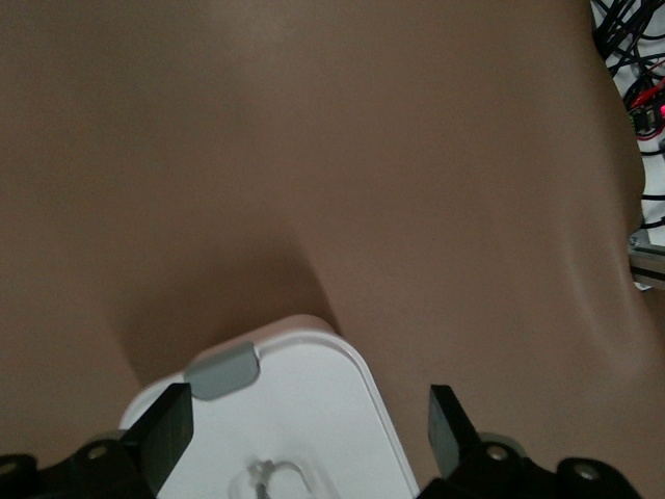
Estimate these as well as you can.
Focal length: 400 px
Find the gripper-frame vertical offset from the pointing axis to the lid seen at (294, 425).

down by 4.3 inches

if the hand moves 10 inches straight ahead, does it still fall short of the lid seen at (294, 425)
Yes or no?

no

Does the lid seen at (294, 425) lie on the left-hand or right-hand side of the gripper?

left

